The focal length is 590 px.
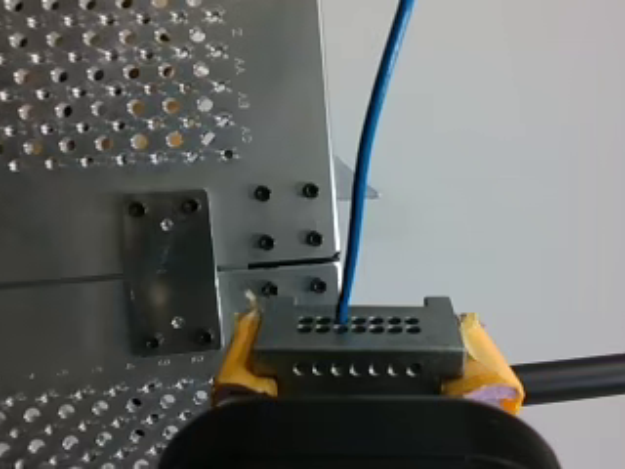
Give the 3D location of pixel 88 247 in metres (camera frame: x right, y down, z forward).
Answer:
(-0.133, 0.008, 0.361)

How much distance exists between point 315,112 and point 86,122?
134 millimetres

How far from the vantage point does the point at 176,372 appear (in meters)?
0.369

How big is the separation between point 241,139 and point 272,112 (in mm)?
25

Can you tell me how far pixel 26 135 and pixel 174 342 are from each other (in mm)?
148

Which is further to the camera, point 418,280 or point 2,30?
point 418,280

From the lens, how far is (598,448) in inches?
16.40

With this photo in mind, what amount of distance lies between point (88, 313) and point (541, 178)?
12.06 inches

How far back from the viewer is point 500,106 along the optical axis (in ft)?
1.282

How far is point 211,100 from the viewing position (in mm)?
359

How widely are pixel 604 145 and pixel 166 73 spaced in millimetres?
293

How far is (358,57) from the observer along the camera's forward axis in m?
0.378

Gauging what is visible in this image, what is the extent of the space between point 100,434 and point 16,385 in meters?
0.057

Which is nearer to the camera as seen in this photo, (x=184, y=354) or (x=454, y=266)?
(x=184, y=354)

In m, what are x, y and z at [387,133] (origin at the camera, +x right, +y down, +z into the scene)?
(0.050, -0.066, 0.388)

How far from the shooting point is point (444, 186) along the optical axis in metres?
0.395

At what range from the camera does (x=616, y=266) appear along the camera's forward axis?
40.9 cm

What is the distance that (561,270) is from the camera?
1.325 ft

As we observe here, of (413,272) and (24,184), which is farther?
(413,272)

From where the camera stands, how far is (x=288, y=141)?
364 millimetres

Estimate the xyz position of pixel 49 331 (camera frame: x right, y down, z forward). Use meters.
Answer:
(-0.157, 0.058, 0.363)
